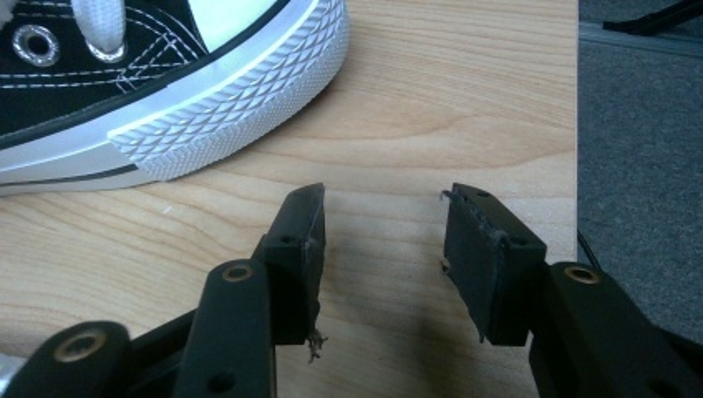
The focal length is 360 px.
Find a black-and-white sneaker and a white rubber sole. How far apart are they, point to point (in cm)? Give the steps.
Black-and-white sneaker: at (148, 83), depth ≈ 10.3 cm
White rubber sole: at (186, 126), depth ≈ 10.9 cm
Gap across the image ≈ 1.4 cm
Depth gap = 10.9 - 10.3 = 0.6 cm
Straight-line distance = sqrt(gap across the image^2 + depth gap^2) = sqrt(1.4^2 + 0.6^2) = 1.5 cm
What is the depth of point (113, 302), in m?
0.11
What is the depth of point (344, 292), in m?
0.11
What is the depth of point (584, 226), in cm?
76.1
